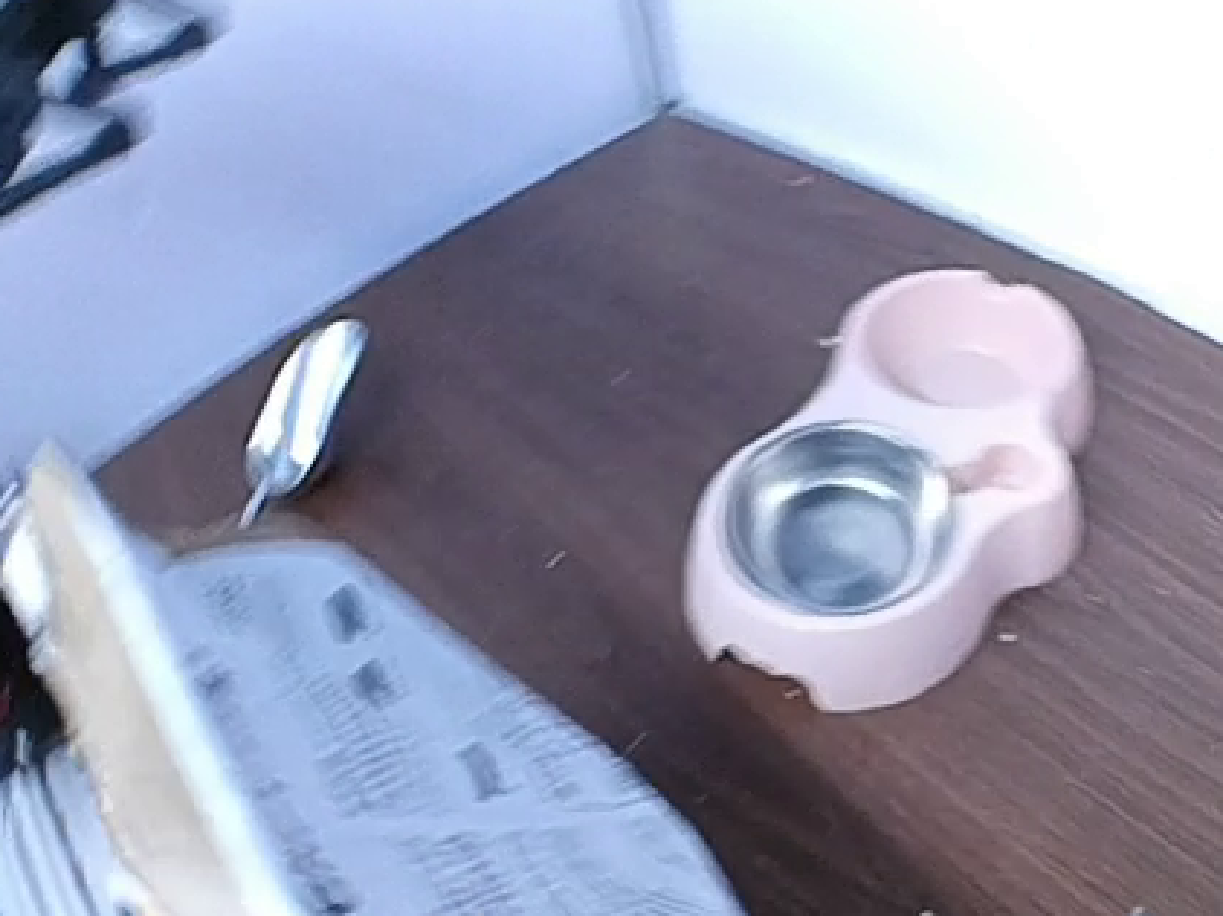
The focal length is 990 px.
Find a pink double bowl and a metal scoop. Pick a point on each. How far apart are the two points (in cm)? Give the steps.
Pink double bowl: at (862, 540), depth ≈ 51.7 cm
Metal scoop: at (288, 439), depth ≈ 59.3 cm
Offset across the image ≈ 35.7 cm
Depth offset = 59.3 − 51.7 = 7.6 cm
Total distance = √(offset across the image² + depth offset²) = √(35.7² + 7.6²) = 36.5 cm
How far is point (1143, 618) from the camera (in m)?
0.475
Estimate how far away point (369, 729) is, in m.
0.261
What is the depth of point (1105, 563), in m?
0.501
